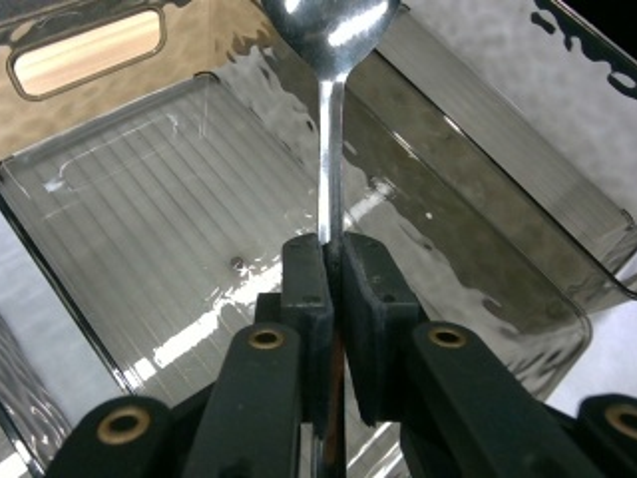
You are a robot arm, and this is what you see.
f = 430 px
(1) Figure out whether the surface at (470,60) or the surface at (212,331) is nearer the camera.
Solution: The surface at (212,331)
(2) Distance of the surface at (84,116) relative to the surface at (460,184) (meters)?
Solution: 0.216m
(3) If you measured from the camera, would the surface at (2,309) or the surface at (84,116) be closer?
Solution: The surface at (2,309)
